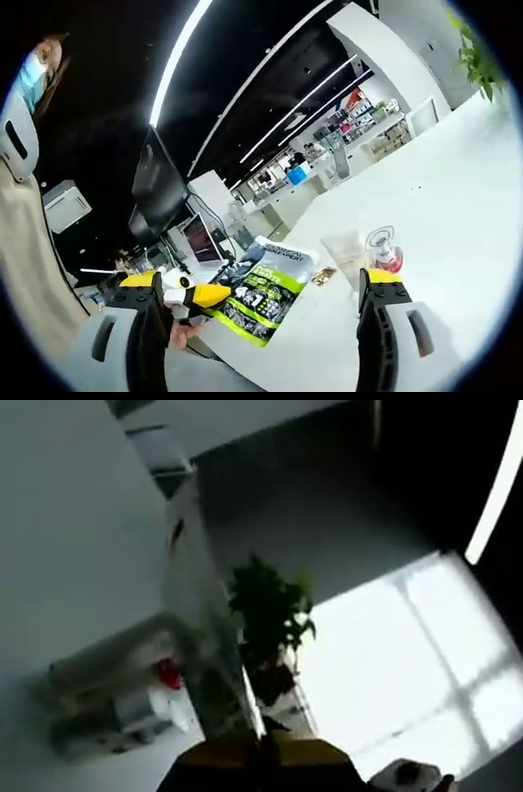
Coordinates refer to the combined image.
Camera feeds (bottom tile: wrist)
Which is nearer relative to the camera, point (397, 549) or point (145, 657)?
point (145, 657)

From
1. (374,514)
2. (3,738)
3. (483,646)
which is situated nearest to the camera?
(3,738)

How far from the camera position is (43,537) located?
347mm

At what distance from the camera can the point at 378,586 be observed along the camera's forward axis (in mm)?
2552

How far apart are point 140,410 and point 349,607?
2278 millimetres

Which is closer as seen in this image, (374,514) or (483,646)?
(483,646)

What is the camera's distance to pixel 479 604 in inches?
90.51

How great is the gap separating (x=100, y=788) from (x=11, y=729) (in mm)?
119

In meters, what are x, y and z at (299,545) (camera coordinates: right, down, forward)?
(0.328, -0.432, 2.795)

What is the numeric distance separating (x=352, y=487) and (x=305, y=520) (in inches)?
23.65

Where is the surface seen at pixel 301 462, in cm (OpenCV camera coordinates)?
(41.2, -135.1, 315.4)

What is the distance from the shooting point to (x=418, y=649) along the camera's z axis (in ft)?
7.468

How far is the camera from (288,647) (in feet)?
3.687

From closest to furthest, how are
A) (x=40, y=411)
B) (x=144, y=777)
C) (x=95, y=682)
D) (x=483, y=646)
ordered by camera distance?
1. (x=95, y=682)
2. (x=144, y=777)
3. (x=40, y=411)
4. (x=483, y=646)

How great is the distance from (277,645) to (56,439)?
0.874 m

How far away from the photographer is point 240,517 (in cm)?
299.2

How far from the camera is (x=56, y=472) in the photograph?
430mm

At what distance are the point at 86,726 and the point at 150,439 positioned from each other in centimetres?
111.6

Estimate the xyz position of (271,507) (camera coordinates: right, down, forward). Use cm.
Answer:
(9.7, -81.2, 298.0)

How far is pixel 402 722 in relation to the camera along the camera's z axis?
2077 millimetres

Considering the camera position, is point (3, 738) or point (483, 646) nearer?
point (3, 738)

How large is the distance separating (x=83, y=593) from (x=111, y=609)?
0.074 metres

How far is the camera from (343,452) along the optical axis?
124.23 inches
